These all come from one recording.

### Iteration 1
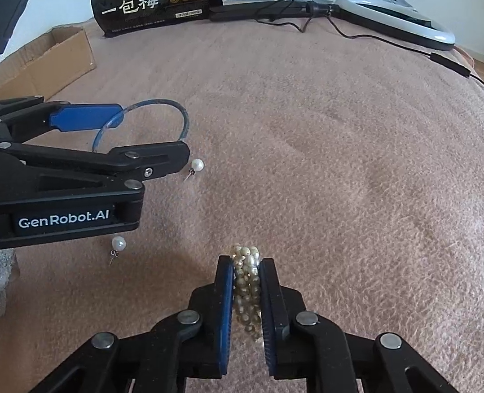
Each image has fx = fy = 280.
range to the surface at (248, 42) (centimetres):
32.5
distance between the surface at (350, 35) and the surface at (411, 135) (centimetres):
23.5
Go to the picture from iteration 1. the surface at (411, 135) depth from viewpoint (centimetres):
19.9

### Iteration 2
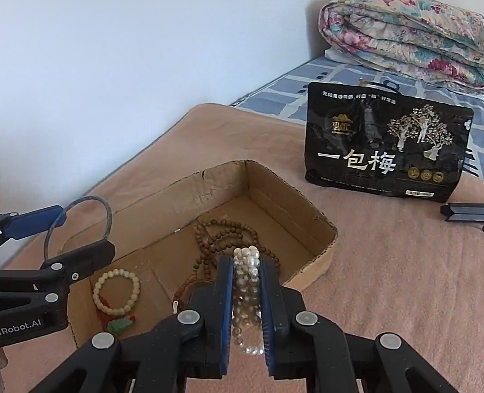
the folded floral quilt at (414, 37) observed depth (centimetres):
71.5
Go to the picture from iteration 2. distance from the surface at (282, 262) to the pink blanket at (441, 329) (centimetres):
19.9

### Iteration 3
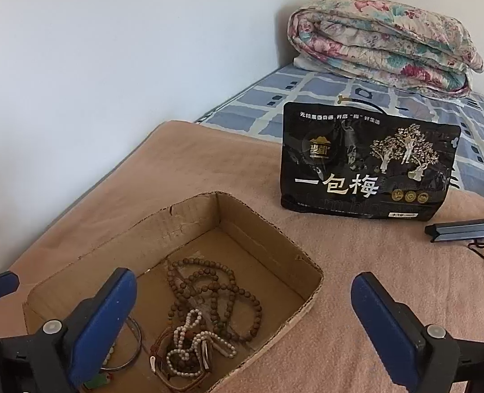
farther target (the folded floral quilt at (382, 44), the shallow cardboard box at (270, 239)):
folded floral quilt
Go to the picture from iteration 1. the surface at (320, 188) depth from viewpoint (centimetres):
17.3
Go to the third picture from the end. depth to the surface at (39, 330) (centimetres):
12.1
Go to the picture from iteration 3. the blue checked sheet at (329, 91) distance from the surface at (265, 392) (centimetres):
79.4
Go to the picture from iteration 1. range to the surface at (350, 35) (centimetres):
34.0
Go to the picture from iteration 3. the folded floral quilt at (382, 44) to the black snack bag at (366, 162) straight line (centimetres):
74.8
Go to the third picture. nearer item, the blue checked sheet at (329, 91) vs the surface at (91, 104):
surface at (91, 104)
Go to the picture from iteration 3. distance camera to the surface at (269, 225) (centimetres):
27.3
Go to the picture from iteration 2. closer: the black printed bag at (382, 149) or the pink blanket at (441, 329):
pink blanket
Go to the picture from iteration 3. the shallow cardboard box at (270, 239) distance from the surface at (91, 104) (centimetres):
35.9
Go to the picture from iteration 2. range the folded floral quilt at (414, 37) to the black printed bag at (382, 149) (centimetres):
75.3
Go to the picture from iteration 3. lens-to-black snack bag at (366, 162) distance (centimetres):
32.1
